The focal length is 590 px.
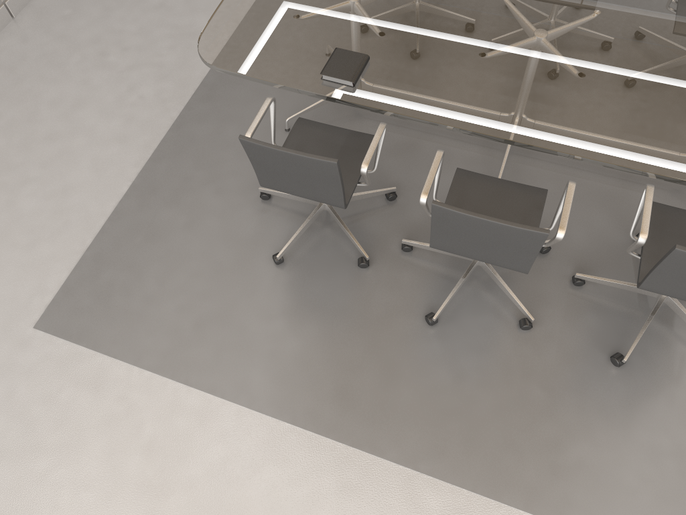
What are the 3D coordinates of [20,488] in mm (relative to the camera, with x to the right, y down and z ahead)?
(-1352, 967, 2490)

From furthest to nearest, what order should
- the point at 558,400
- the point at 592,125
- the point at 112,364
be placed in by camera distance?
the point at 112,364 > the point at 558,400 > the point at 592,125

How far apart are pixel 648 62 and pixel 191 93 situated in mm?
2496

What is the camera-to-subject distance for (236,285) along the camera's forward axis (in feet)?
9.61

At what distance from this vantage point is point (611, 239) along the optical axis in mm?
2947

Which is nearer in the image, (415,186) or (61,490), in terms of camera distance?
(61,490)

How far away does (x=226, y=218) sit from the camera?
3140mm

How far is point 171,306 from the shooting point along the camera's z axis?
2888 mm

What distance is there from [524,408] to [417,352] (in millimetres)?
514

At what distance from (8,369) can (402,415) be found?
6.02 ft

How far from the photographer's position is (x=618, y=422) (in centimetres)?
249

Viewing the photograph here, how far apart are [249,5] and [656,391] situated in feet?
8.44

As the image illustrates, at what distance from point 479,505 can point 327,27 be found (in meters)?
2.19

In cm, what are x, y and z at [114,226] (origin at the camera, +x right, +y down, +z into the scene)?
(-121, -16, 315)

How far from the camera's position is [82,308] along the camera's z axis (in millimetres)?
2908

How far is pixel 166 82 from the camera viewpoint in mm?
3702

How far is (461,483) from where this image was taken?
2.40 meters

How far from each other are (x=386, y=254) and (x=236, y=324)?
2.65 ft

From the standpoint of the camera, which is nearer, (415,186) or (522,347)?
(522,347)

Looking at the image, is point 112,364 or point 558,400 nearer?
point 558,400

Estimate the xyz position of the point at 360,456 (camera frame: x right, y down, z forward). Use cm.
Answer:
(7, 83, 248)

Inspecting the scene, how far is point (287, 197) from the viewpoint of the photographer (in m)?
3.10

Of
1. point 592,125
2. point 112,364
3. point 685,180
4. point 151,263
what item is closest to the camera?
point 685,180
